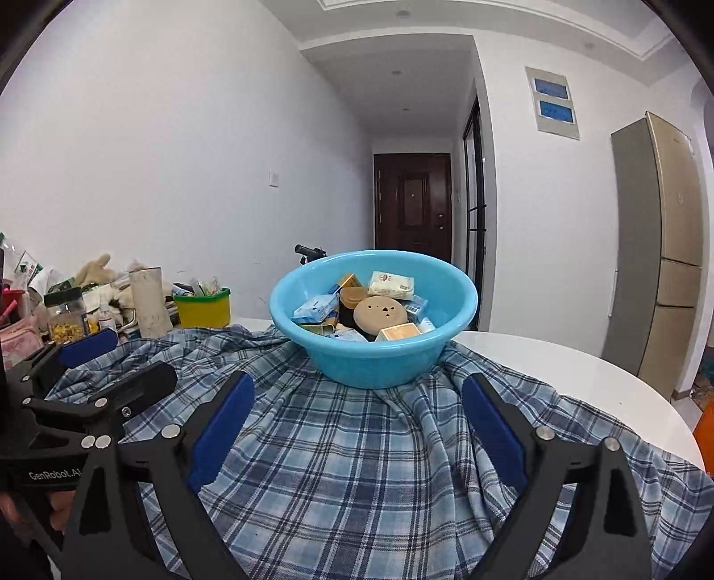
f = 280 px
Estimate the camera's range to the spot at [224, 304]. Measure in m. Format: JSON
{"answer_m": 0.616}
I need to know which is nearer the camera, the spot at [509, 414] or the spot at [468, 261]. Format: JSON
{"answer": "spot at [509, 414]"}
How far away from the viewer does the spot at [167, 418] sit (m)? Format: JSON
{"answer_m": 0.263}
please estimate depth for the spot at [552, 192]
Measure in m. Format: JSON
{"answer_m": 1.237}
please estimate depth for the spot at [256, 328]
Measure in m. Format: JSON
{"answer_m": 0.631}
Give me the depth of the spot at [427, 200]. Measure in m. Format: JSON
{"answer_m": 3.945}
